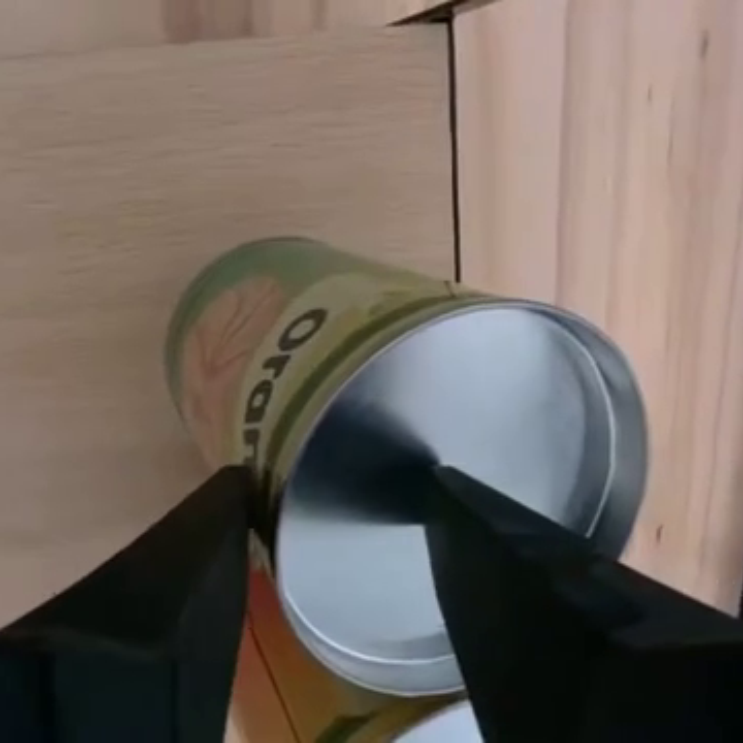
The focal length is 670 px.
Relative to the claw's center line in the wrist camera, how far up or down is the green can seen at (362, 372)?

0.9 inches up

